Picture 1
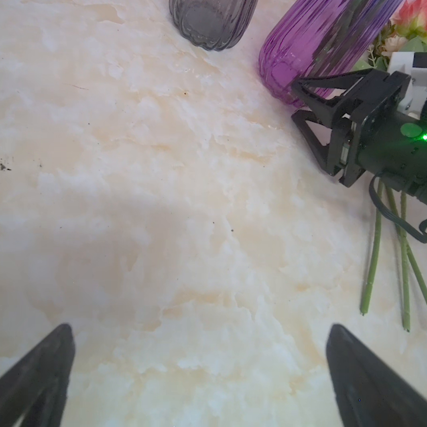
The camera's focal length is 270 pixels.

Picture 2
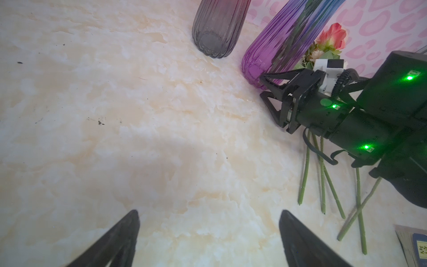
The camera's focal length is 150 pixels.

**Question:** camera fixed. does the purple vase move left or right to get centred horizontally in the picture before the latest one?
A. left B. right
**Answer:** A

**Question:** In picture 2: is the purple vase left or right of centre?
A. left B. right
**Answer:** B

